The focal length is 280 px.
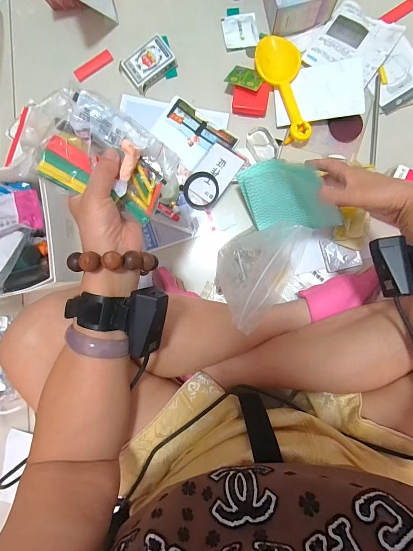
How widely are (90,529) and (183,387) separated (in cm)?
18.7

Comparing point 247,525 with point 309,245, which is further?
point 309,245

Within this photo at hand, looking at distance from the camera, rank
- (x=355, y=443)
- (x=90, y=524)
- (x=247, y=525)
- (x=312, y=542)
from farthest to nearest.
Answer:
(x=355, y=443) → (x=90, y=524) → (x=247, y=525) → (x=312, y=542)

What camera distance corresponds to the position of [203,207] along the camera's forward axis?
52.2 cm

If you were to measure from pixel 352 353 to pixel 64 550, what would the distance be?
13.59 inches

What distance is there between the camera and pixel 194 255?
0.526m

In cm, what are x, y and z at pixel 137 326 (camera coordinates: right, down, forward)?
(-6.8, 5.0, 27.6)

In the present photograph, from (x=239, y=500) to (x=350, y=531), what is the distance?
7.7 cm

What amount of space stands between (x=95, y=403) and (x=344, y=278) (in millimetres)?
390

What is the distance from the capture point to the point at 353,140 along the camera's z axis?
1.666ft

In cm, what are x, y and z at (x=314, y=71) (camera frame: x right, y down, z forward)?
(19.4, -36.5, 50.2)

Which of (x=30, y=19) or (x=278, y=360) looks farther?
(x=30, y=19)

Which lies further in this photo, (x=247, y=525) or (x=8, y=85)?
(x=8, y=85)

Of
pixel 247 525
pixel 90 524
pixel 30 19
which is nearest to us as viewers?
pixel 247 525

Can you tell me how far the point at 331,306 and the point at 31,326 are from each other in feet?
1.339

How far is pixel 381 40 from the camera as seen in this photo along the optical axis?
490 millimetres

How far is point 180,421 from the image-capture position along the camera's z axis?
0.366 meters

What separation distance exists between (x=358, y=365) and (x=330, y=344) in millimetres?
40

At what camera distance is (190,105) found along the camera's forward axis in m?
0.526

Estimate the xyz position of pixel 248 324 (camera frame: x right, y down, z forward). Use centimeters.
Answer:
(5.6, 6.4, 36.6)

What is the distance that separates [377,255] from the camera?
33.0 cm

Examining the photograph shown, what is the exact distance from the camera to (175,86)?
529mm

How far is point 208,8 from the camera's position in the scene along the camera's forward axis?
20.75 inches
